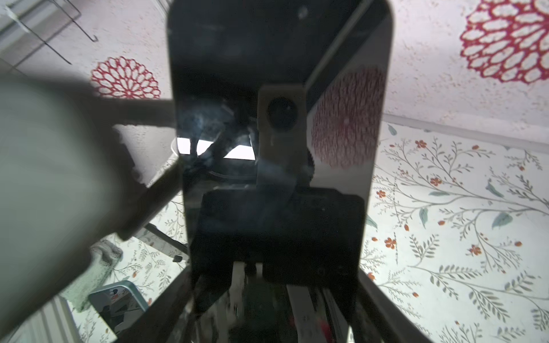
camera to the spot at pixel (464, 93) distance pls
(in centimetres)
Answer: roughly 35.7 centimeters
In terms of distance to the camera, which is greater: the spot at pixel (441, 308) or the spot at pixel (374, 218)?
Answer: the spot at pixel (374, 218)
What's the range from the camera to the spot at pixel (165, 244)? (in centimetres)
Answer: roughly 30.3 centimeters
